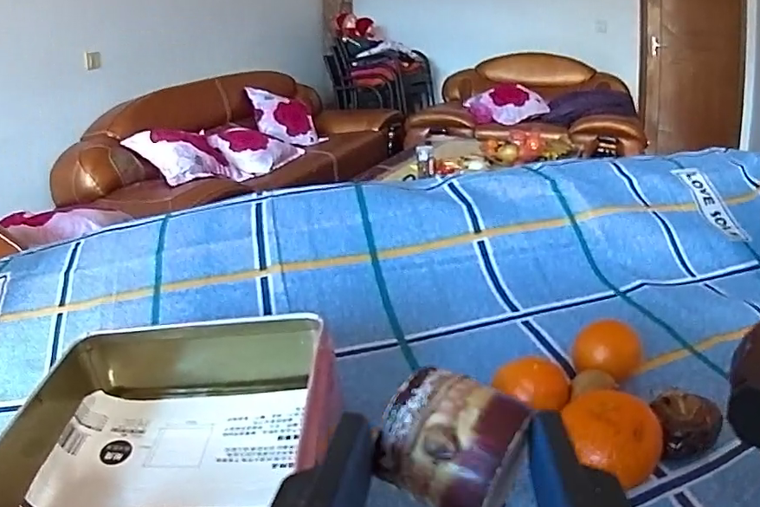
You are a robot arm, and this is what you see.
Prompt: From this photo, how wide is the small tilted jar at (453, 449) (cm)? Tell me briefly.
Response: It measures about 3cm.

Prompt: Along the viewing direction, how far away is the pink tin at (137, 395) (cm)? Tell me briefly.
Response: I'd say 27cm.

